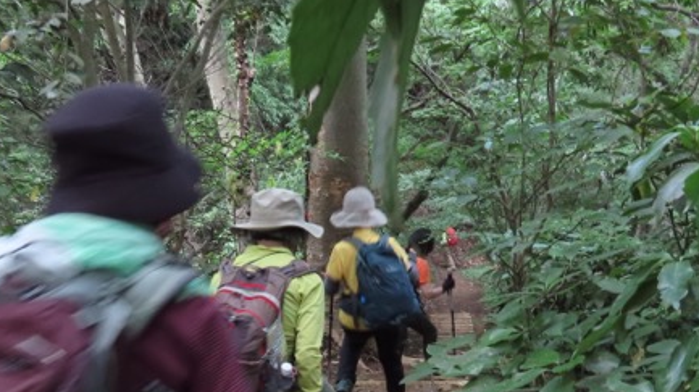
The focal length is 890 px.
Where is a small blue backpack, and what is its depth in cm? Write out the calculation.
Position in the image: (381, 286)
Edge pixels: (373, 242), (386, 326)
Apparent size = √((386 - 373)² + (326 - 242)²) = 85 px
True size ≈ 36.4 cm
Distance = focal length × true size / apparent size = 890 × 36.4 / 85 = 381.1 cm
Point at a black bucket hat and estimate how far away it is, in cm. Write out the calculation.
Position in the image: (120, 157)
Edge pixels: (54, 113), (192, 204)
Apparent size = √((192 - 54)² + (204 - 113)²) = 165 px
True size ≈ 28.3 cm
Distance = focal length × true size / apparent size = 890 × 28.3 / 165 = 152.6 cm
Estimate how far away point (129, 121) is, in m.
1.50
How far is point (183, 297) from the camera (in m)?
1.47
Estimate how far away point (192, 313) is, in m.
1.47
